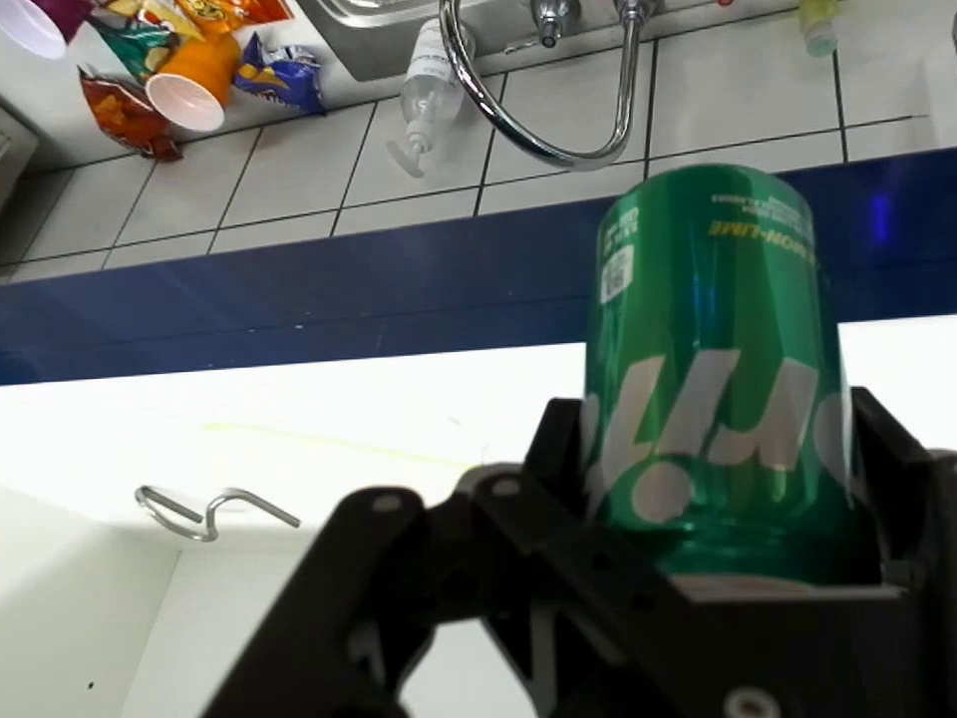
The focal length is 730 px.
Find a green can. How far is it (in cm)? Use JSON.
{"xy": [707, 298], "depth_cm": 13.9}
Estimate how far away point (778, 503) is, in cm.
11.9
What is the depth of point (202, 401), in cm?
36.9
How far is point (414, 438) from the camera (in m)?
0.376
